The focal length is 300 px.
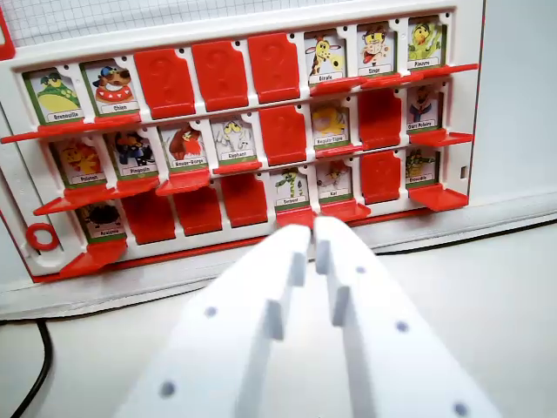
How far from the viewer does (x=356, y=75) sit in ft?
0.628

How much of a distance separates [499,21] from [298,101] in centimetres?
13.9

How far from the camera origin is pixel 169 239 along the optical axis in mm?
211

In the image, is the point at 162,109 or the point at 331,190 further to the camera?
the point at 331,190

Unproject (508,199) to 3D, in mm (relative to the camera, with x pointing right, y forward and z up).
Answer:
(184, 243, -2)

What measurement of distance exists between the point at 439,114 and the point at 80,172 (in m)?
0.243

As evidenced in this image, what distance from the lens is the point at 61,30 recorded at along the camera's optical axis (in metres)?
0.163

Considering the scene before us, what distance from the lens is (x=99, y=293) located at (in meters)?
0.214

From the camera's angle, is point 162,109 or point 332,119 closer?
point 162,109

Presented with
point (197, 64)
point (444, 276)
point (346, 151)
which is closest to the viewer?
point (197, 64)

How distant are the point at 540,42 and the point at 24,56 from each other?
0.320 metres

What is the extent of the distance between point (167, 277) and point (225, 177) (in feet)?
0.281

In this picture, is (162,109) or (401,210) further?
(401,210)

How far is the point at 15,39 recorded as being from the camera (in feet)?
0.528

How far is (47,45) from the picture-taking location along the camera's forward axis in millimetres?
165

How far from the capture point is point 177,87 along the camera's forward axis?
0.179 meters

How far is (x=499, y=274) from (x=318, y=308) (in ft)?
0.448

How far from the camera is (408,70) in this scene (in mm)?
198

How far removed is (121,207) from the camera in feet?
0.658

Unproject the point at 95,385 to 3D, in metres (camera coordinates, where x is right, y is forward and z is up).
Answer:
(-0.118, 0.192, -0.120)

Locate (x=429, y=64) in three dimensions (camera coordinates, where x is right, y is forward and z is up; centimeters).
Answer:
(9.8, 19.8, 8.8)

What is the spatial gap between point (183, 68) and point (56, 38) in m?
0.068

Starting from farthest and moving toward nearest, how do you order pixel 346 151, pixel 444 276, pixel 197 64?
pixel 444 276
pixel 346 151
pixel 197 64
